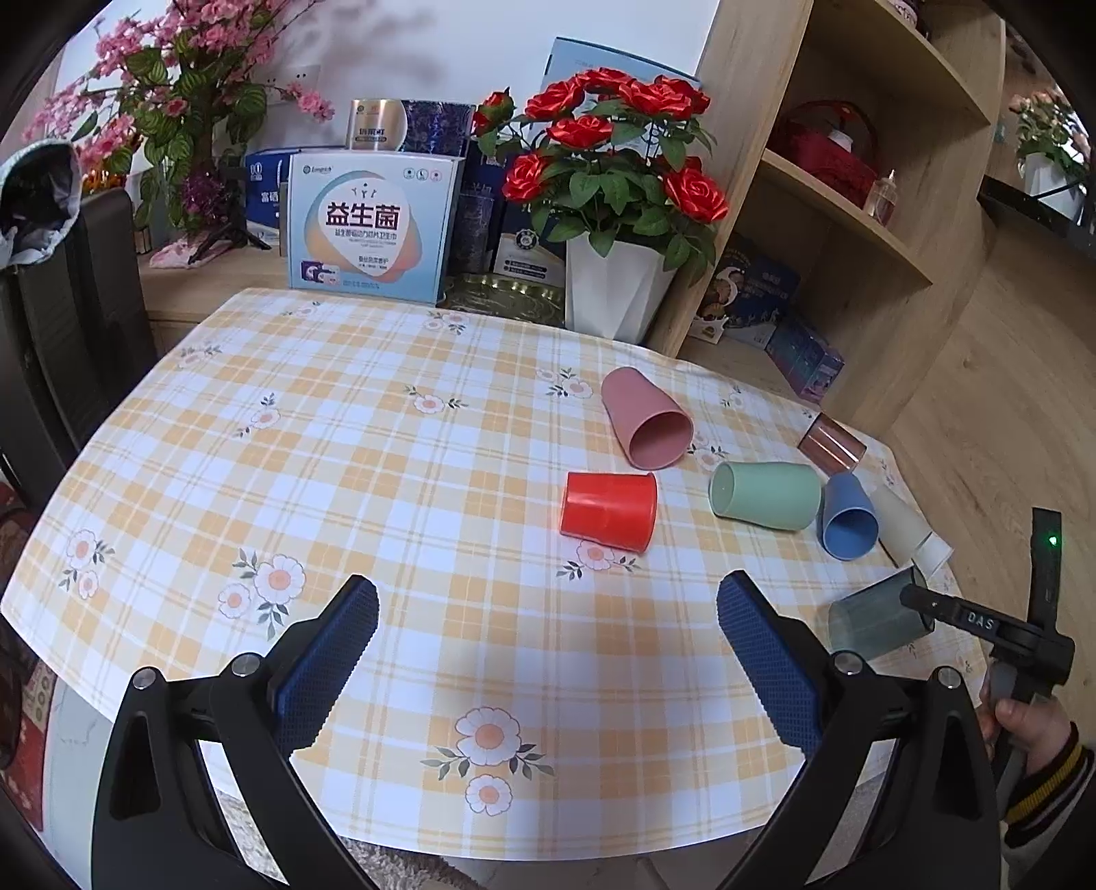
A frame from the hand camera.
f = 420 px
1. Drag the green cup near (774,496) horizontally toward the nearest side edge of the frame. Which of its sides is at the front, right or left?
Right
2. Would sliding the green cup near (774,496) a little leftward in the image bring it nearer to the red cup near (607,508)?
Yes
